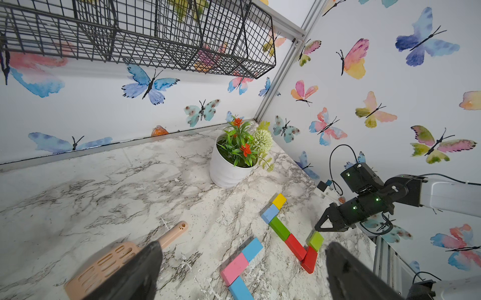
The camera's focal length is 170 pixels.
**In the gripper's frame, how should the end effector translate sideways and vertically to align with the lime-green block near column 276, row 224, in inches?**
right: 3.8 in, then down: 11.9 in

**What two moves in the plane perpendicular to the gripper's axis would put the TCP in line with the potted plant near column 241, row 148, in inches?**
left: 0.1 in, then down: 3.5 in

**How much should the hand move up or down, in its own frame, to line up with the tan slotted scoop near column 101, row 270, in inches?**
down: 7.4 in

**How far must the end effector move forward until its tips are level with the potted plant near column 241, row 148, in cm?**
about 30.9 cm

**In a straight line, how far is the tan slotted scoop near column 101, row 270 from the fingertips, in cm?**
about 30.7 cm

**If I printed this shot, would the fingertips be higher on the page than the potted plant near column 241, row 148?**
no

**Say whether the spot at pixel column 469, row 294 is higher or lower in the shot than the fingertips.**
lower

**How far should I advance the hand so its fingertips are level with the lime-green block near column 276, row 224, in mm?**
about 282 mm

